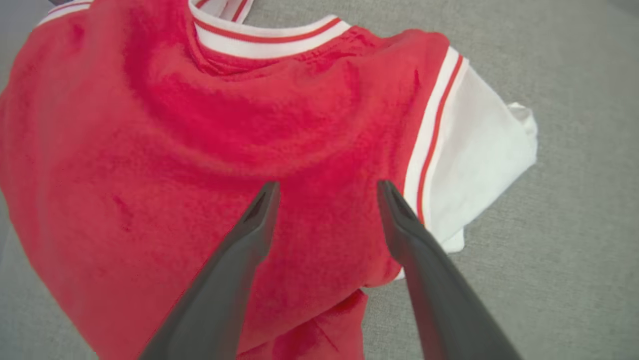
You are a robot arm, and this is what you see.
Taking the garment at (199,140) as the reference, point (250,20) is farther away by 4.5 cm.
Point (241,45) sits 12.4 cm from the camera.
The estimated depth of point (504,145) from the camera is 12.3 cm.
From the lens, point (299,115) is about 12.1 cm away.
